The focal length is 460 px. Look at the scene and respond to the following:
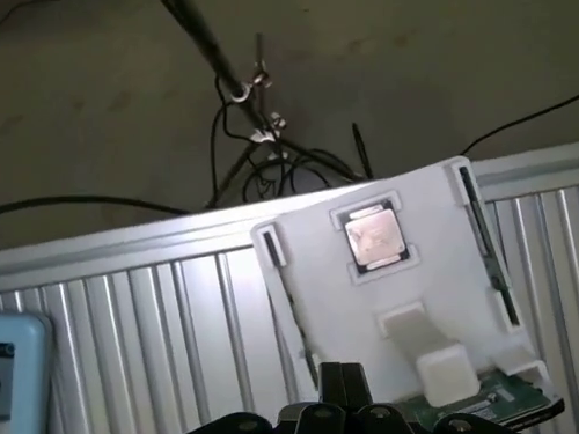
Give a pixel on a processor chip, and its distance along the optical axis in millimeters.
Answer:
(374, 236), 373 millimeters

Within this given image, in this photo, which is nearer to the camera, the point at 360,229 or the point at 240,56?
the point at 360,229

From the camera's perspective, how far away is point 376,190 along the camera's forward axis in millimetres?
384

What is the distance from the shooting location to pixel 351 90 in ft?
4.105

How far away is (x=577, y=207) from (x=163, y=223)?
1.189ft

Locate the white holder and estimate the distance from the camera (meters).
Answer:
(402, 271), 0.383 meters

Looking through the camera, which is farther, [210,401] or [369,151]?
[369,151]

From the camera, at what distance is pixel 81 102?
1288 mm

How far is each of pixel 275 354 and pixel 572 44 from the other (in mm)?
1308

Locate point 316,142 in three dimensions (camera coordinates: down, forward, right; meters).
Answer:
(-0.203, 1.246, 0.075)

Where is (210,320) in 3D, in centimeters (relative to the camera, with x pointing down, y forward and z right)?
(8.9, 40.0, -6.8)

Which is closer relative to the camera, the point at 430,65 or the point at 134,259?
the point at 134,259

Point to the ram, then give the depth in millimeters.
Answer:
(492,401), 327 millimeters

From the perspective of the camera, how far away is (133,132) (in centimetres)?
127.6

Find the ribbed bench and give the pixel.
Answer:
(146, 317)

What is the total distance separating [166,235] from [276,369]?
15.1cm

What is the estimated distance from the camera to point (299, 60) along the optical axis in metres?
1.264

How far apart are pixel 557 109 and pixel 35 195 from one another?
57.93 inches

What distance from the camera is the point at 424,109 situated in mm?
1238

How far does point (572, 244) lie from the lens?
0.386m

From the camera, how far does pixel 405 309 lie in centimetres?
37.9
